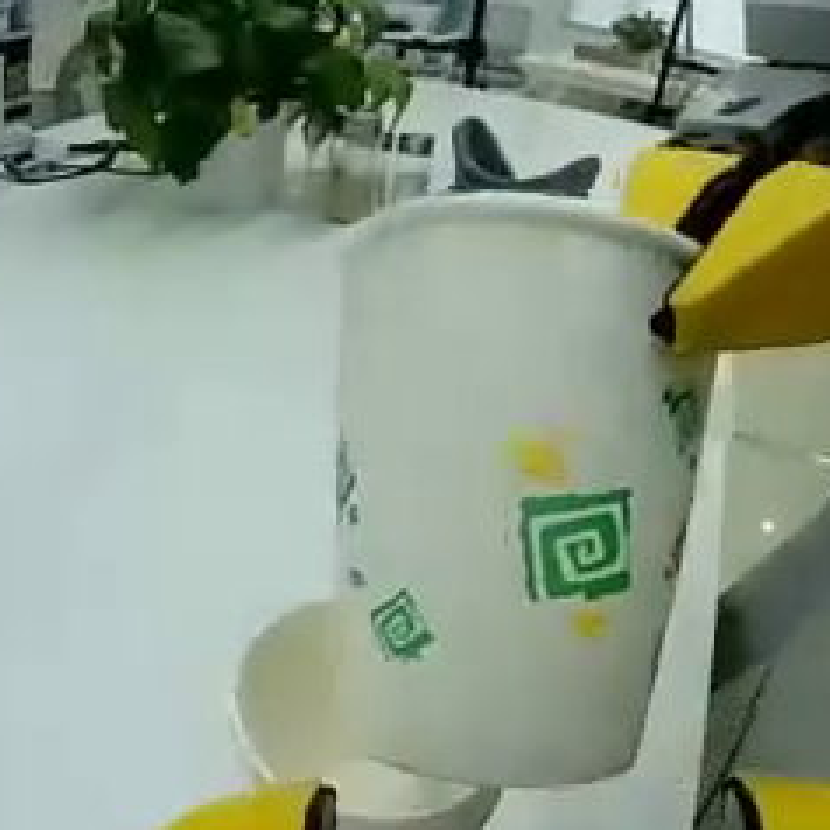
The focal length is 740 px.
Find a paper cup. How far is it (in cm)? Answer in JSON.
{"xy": [520, 443], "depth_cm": 10.1}
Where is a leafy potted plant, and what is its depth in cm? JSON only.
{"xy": [208, 64], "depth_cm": 59.4}
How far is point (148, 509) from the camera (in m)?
0.37
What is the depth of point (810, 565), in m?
0.36
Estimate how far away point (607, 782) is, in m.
0.28
